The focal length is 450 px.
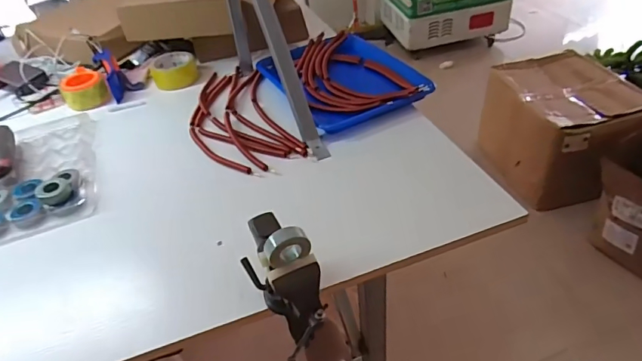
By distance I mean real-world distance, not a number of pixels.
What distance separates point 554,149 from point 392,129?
2.805 ft

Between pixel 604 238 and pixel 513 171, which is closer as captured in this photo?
pixel 604 238

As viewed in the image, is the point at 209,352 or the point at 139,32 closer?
the point at 139,32

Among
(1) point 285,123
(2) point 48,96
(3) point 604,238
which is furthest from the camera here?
(3) point 604,238

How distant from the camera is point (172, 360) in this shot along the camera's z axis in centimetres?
107.9

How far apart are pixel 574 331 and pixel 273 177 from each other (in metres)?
1.334

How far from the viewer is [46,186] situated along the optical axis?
692mm

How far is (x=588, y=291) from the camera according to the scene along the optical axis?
150.4 cm

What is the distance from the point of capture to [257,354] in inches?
46.23

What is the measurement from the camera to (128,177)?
738 mm

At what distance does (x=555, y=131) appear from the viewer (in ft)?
4.421

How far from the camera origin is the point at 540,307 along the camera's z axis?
153.6 cm

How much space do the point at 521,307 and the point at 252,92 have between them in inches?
47.71

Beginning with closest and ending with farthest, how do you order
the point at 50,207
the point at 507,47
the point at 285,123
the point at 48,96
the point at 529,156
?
1. the point at 50,207
2. the point at 285,123
3. the point at 48,96
4. the point at 529,156
5. the point at 507,47

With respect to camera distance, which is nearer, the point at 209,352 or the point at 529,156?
the point at 209,352

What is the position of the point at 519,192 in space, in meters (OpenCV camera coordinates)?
(0.723, 0.043, 1.650)

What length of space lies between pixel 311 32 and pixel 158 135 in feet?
1.608

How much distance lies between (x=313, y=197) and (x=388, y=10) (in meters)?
2.260

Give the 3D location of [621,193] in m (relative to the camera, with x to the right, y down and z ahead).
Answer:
(0.835, 0.037, 1.259)

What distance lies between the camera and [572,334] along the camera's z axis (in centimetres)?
152.2

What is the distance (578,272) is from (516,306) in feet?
0.763

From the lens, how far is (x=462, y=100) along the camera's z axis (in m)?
2.350

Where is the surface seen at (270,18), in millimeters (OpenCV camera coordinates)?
(-82, -261, 728)
